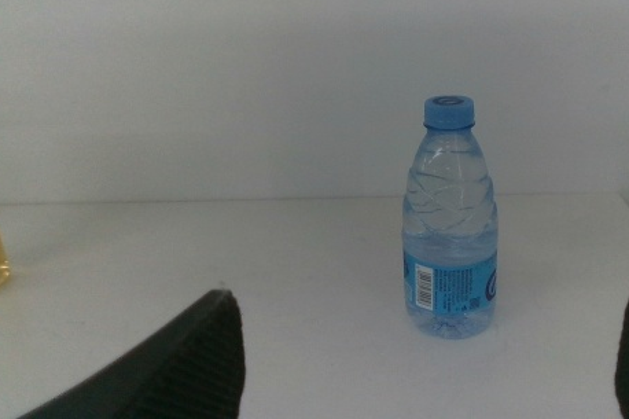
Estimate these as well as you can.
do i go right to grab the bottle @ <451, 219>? Yes
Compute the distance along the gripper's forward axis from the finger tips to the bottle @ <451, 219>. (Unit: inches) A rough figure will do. About 10 in along the axis.
